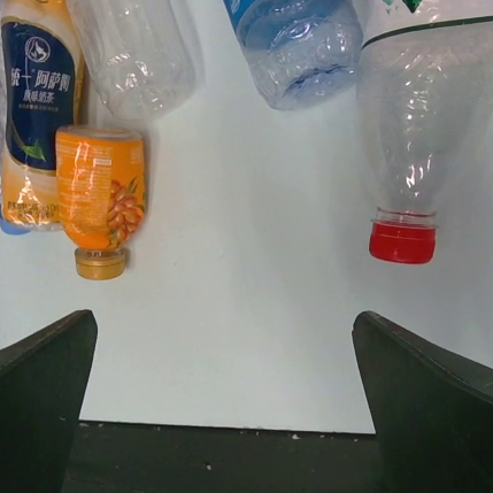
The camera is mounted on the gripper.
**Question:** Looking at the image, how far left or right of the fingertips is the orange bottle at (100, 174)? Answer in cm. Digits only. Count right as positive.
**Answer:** -9.0

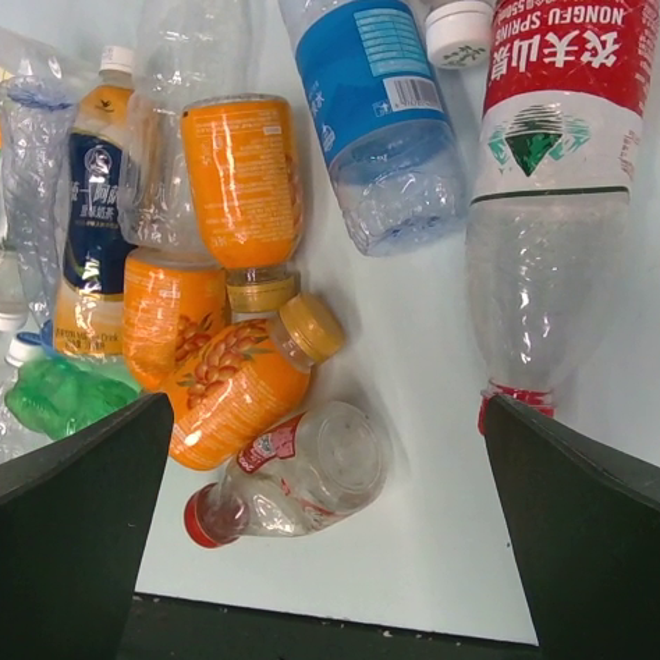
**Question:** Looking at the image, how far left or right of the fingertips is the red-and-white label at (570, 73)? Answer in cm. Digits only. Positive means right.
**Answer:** +8.8

